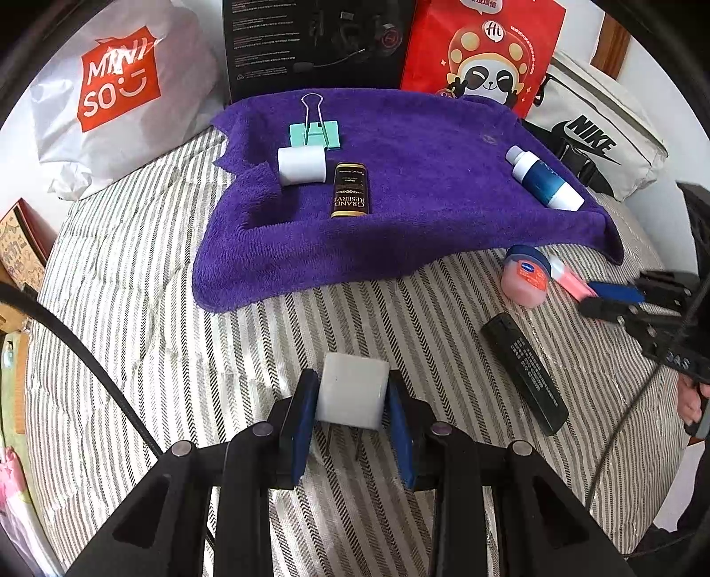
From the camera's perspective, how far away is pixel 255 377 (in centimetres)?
12.4

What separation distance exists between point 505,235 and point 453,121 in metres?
0.205

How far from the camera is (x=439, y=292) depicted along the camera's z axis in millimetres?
154

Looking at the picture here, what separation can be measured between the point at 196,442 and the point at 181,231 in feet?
0.458

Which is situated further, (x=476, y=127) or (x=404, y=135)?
(x=476, y=127)

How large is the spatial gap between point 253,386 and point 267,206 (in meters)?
0.092

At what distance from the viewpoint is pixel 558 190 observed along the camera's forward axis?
0.180 meters

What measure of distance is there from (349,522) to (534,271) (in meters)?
0.176

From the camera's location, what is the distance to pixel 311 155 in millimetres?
158

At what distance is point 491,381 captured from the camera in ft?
0.432

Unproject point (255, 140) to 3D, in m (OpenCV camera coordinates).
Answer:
(-0.074, -0.130, 0.173)

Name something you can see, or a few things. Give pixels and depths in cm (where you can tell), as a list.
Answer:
- red panda bag (483, 48)
- striped bedcover (132, 355): 12.0 cm
- white shopping bag (119, 89)
- purple towel (422, 187): 19.2 cm
- small white roll (301, 165): 16.0 cm
- black box (315, 40)

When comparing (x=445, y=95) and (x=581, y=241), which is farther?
(x=445, y=95)

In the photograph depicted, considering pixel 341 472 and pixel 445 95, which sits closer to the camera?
pixel 341 472

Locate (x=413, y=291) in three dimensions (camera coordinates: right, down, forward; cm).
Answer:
(3.6, -0.9, 15.2)

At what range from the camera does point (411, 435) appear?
0.250 feet

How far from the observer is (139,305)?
135 millimetres

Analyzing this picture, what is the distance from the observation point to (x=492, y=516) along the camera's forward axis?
9.3 cm
